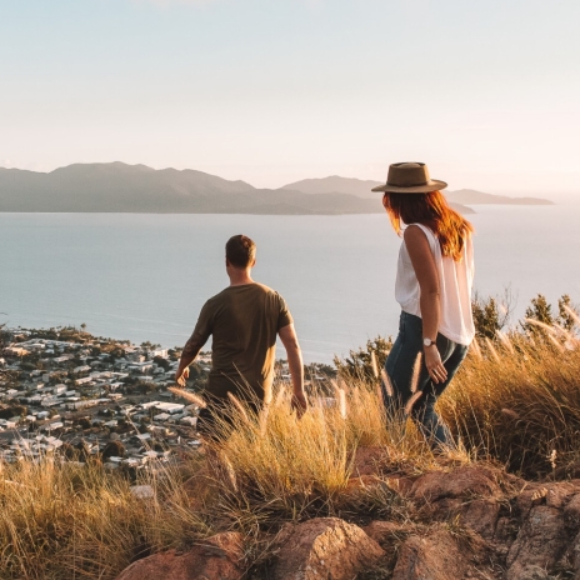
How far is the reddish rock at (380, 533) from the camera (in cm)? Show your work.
Endpoints: (364, 529), (401, 529)
True size: about 18.5 cm
Apparent size = 401 - 364 = 37 px
Focal length: about 790 px
Distance from the camera = focal length * true size / apparent size = 790 * 18.5 / 37 = 395.0 cm
